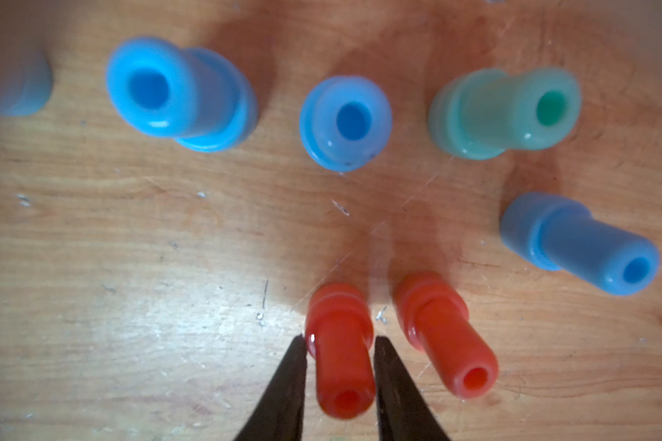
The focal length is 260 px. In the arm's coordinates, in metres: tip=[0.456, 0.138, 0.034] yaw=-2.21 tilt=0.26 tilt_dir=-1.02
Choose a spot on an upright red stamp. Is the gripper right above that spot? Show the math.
Upright red stamp: at (342, 380)
Going straight down, the gripper lands at: (343, 353)
Gap right in the picture ≈ -0.002 m
Gap up in the picture ≈ 0.008 m, ignoring height (the point only appears below the landing spot because of the viewpoint)
Picture right, in the arm's axes = (cos(yaw), sin(yaw)) = (cos(-2.21), sin(-2.21)) = (-0.597, -0.803)
Picture up, in the arm's axes = (-sin(yaw), cos(yaw)) = (0.803, -0.597)
Move = gap right × picture right + gap up × picture up = -0.002 × (-0.597, -0.803) + 0.008 × (0.803, -0.597) = (0.008, -0.003) m
Target = tip + move = (0.456, 0.138) + (0.008, -0.003) = (0.464, 0.135) m
Length of the move = √(0.008² + (-0.003)²) = 0.009 m
Lined up (within 0.02 m)? 0.009 < 0.02, so yes
